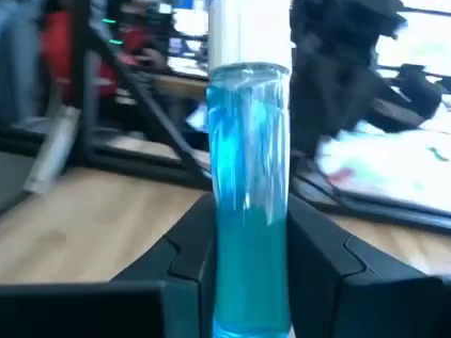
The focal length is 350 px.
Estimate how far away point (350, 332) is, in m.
0.058
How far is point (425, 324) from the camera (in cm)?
4.1
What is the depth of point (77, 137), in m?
0.593
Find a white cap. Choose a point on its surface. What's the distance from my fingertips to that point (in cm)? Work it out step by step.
Where the fingertips would meet: pixel (252, 211), depth ~ 10.9 cm
White cap: pixel (250, 32), depth ~ 8.7 cm
Ahead = object depth - fingertip depth = 8.7 - 10.9 = -2.2 cm
Right of the fingertips ~ -0.2 cm
Down from the fingertips ~ -4.8 cm
Total distance = sqrt(ahead**2 + right**2 + down**2) = sqrt((-2.2)**2 + (-0.2)**2 + (-4.8)**2) = 5.3 cm
